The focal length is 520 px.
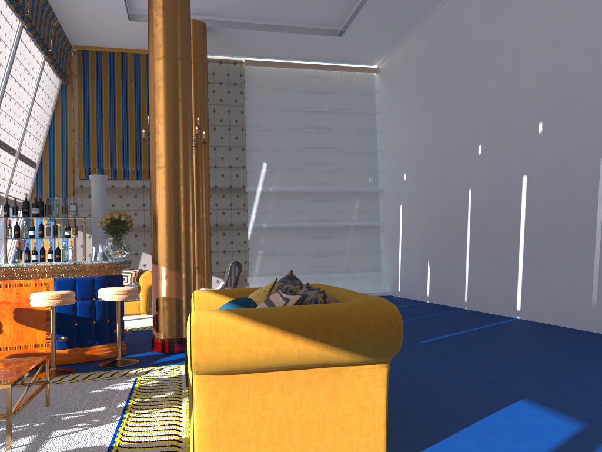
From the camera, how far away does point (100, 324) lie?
222 inches

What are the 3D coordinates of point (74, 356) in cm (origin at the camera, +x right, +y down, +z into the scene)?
(-249, 130, 545)

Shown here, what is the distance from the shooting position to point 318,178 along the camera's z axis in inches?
504

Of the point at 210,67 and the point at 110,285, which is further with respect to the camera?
the point at 210,67

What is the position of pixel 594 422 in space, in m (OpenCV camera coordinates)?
(1.72, 1.16, 3.18)

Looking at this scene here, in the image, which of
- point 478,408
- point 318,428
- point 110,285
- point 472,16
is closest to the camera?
point 318,428

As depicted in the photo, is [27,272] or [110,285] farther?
[110,285]

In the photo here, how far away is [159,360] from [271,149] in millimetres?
7801

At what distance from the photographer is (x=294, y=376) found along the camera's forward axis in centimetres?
245

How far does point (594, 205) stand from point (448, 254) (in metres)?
3.72

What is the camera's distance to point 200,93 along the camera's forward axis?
10.6m

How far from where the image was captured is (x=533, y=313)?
7615 mm

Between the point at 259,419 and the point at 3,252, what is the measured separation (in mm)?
5347

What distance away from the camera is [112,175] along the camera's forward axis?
38.5 feet

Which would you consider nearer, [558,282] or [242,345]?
[242,345]

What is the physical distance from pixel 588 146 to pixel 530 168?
3.70 feet

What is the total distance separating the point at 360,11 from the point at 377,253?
5.66 meters

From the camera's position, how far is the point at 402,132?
1198 centimetres

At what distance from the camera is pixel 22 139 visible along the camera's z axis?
999 cm

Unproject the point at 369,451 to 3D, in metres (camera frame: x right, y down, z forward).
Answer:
(0.28, 1.07, 2.55)

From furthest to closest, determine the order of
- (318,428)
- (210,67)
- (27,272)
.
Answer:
(210,67) > (27,272) > (318,428)

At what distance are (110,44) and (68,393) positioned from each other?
31.2 ft

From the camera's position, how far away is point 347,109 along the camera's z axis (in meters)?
13.1
